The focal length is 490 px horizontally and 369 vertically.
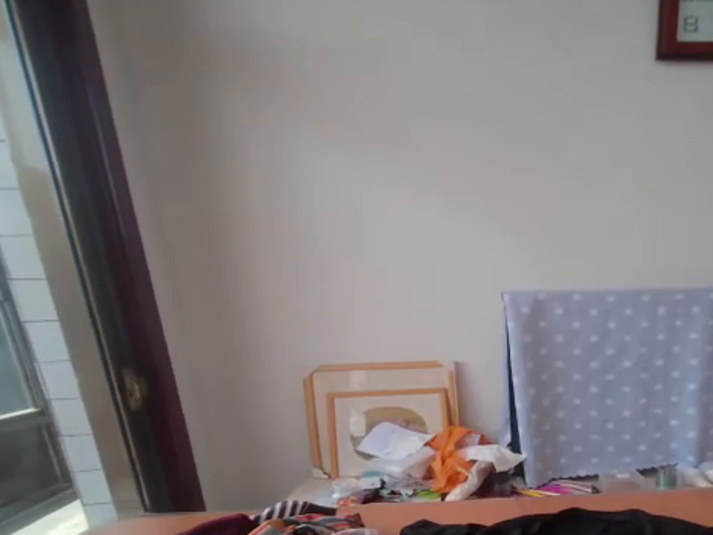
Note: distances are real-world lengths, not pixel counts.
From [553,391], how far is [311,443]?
87.0 cm

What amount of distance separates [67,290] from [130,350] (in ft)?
0.754

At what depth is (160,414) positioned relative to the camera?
1.518 metres

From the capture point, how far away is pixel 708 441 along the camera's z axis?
3.869 ft

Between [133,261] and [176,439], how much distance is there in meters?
0.685

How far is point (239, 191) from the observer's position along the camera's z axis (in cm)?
161.7

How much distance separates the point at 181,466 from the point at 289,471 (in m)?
0.325

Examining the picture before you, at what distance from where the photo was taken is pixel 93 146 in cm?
151.3

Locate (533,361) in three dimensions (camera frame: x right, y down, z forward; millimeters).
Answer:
(476, 322, 1267)

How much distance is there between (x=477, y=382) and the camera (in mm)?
1462

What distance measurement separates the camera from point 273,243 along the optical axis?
1.621m

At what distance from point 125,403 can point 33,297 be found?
43.9cm

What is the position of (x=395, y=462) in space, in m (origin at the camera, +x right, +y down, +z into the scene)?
(0.089, 0.738, 1.325)

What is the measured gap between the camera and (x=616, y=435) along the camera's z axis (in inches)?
47.96

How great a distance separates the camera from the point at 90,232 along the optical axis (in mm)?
1465

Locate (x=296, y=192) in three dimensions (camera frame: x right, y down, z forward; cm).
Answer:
(-13.8, -24.3, 157.2)

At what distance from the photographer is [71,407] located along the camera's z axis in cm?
154.6
